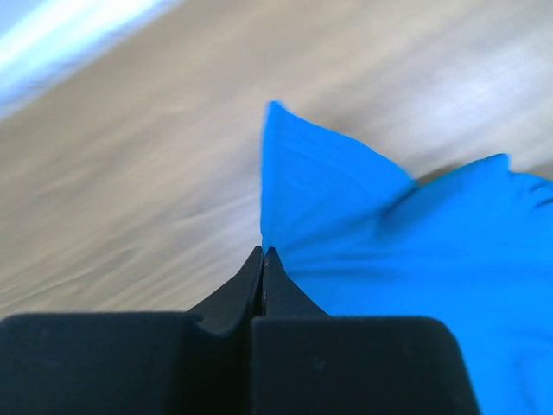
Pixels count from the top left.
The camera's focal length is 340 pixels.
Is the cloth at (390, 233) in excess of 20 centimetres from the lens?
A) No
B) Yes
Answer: B) Yes
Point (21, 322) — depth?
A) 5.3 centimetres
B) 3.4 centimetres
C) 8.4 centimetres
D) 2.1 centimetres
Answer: B) 3.4 centimetres
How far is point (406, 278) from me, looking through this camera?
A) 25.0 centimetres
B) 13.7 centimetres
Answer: A) 25.0 centimetres
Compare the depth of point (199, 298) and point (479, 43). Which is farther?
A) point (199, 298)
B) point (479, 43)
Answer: A) point (199, 298)
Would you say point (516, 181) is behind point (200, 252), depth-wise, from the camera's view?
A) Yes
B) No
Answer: B) No
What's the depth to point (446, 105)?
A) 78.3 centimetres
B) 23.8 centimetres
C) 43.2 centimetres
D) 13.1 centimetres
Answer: B) 23.8 centimetres
